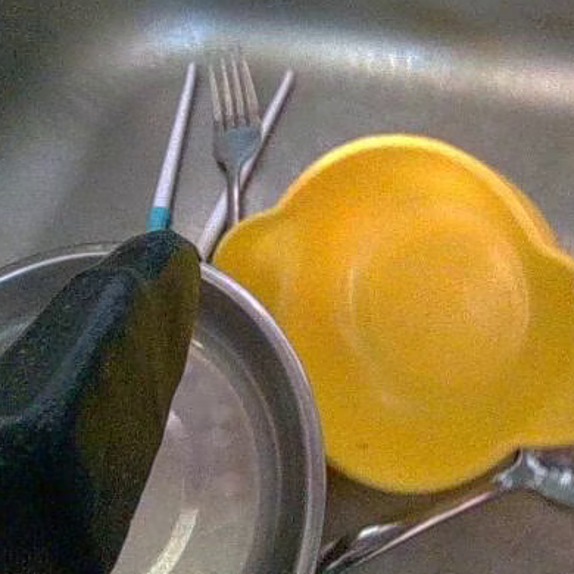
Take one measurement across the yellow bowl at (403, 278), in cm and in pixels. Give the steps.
Real size ≈ 10.3 cm
Edges: (330, 153), (506, 454)
Size in pixels = √((506 - 330)² + (454 - 153)²) = 349 px
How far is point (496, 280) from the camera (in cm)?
19.3
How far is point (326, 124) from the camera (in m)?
0.272
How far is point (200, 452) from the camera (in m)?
0.193
